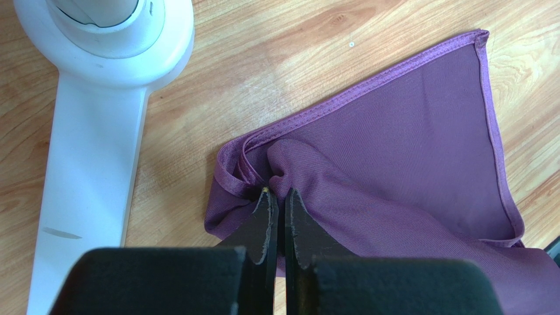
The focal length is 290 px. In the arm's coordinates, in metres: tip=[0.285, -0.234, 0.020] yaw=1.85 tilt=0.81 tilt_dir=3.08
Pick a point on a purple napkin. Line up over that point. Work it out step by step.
Purple napkin: pixel (387, 154)
Spot straight below the gripper: (274, 190)
Offset right in the image ≈ 0.078 m
Offset up in the image ≈ 0.018 m
Image right, in the arm's axes = (cos(yaw), sin(yaw)) = (cos(1.85), sin(1.85)) = (-0.276, 0.961)
Image up, in the arm's axes = (-sin(yaw), cos(yaw)) = (-0.961, -0.276)
Move = offset right * image right + offset up * image up = 0.078 * (-0.276, 0.961) + 0.018 * (-0.961, -0.276) = (-0.039, 0.070) m
Goal = tip + move = (0.285, -0.234) + (-0.039, 0.070) = (0.246, -0.164) m
Distance to move = sqrt((-0.039)^2 + 0.070^2) = 0.080 m
Lined up before moving (within 0.02 m)? 0.080 >= 0.02, so no
